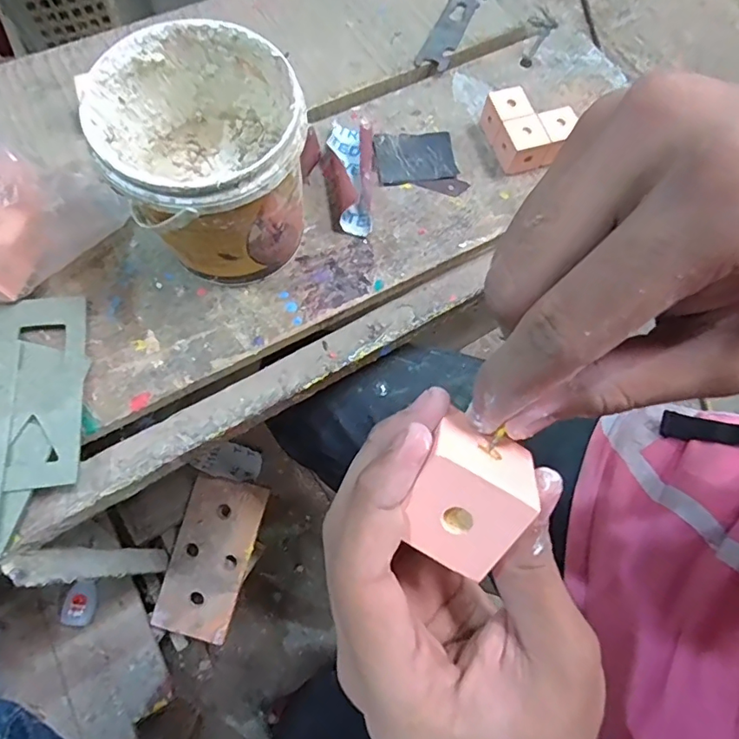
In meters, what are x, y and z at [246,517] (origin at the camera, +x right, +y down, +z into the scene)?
(-0.151, 0.182, 0.625)

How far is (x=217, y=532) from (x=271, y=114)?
0.477m

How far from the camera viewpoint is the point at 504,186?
1.430 ft

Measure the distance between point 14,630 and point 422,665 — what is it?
2.204 feet

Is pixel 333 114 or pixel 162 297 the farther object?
pixel 333 114

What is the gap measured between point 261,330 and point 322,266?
0.233 ft

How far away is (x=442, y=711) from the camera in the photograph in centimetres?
13.0

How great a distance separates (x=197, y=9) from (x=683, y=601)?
647 mm

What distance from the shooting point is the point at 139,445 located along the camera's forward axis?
1.218 feet

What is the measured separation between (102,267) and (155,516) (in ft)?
1.177

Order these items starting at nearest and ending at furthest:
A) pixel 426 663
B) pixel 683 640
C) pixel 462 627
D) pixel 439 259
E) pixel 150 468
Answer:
1. pixel 426 663
2. pixel 462 627
3. pixel 683 640
4. pixel 150 468
5. pixel 439 259

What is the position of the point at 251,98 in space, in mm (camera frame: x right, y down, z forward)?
(-83, -189, 357)

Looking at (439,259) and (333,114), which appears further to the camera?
(333,114)

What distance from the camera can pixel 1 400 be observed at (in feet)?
1.152

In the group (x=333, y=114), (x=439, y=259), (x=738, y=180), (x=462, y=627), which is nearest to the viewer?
(x=738, y=180)

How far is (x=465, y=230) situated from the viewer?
42.2cm

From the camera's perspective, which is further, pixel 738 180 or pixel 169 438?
pixel 169 438

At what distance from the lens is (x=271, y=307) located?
0.391 metres

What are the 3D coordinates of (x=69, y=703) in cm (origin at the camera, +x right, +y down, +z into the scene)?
(-34.3, 38.2, 58.2)

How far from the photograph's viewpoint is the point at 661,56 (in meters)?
1.502

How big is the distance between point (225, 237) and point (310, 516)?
720 mm

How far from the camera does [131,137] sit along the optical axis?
339mm

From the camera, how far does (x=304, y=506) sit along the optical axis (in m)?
0.950
